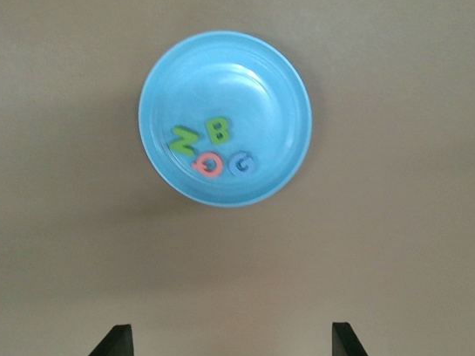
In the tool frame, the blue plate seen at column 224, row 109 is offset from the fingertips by 2.3 cm left, 14.6 cm up and 25.7 cm forward.
